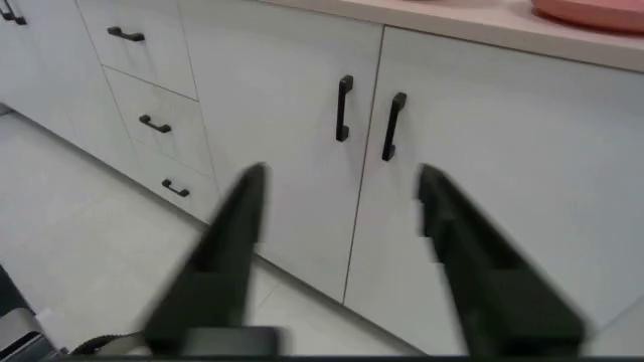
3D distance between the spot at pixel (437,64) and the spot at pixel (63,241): 1261 mm
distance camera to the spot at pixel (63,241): 1085 mm
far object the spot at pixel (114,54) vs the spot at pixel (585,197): the spot at pixel (114,54)
